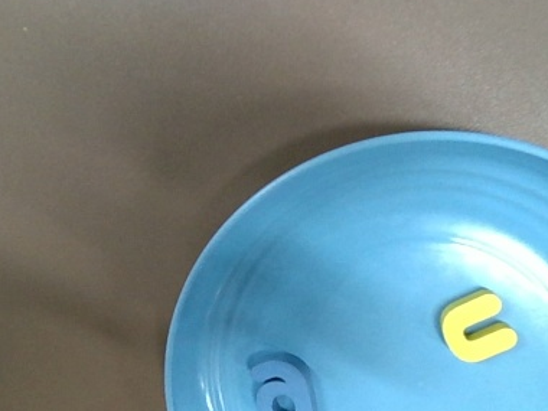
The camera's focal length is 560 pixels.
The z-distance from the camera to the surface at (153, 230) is 23 centimeters.
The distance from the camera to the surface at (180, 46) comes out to 22 centimeters.
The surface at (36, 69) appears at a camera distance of 23 centimeters.
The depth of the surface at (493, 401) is 21 centimeters.
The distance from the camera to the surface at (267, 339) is 22 centimeters.
